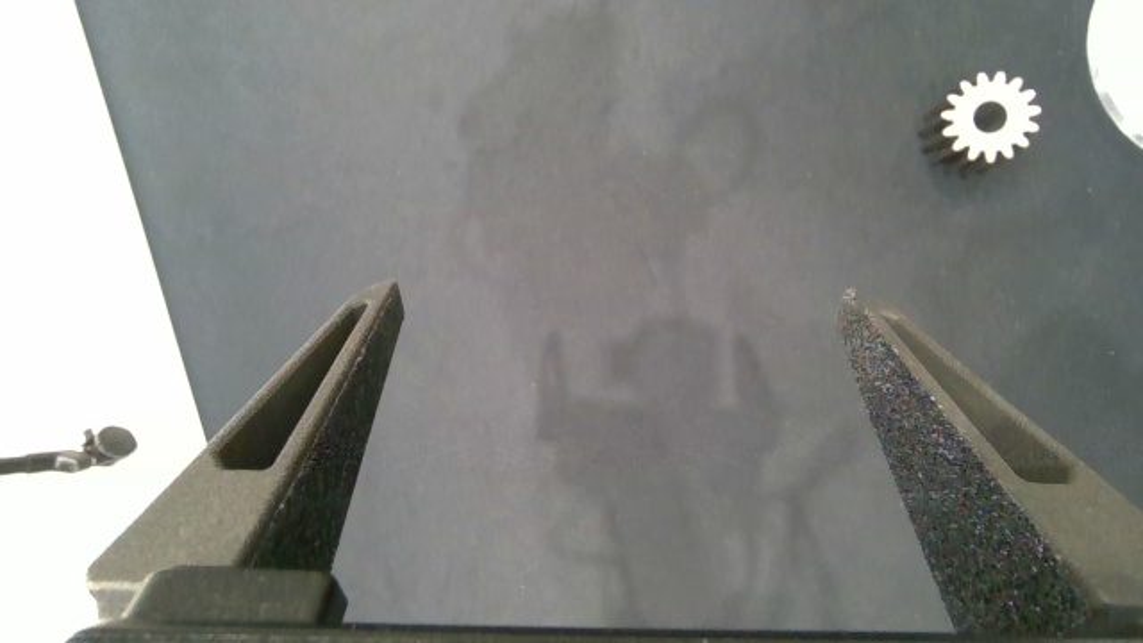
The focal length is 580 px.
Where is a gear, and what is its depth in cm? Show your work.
Pixel: (977, 125)
Endpoints: (951, 93), (1013, 155)
Size in the image = √((1013 - 951)² + (155 - 93)²) = 88 px
Real size ≈ 4.1 cm
Distance from the camera = focal length × real size / size in the image = 580 × 4.1 / 88 = 27.0 cm
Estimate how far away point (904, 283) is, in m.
0.300
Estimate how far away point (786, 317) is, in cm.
30.9
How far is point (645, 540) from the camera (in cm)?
32.4
